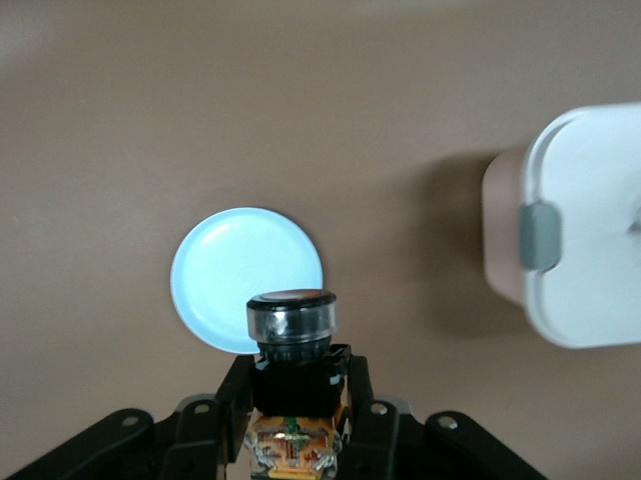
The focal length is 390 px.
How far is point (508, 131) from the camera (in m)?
0.514
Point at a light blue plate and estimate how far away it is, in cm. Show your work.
Pixel: (241, 254)
Endpoints: (188, 326), (293, 223)
Apparent size = sqrt((293 - 188)^2 + (326 - 223)^2) = 147 px
Physical size: about 18.5 cm
Depth = focal length * physical size / apparent size = 390 * 18.5 / 147 = 49.1 cm
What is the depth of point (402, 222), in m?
0.513
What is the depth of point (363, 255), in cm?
51.3
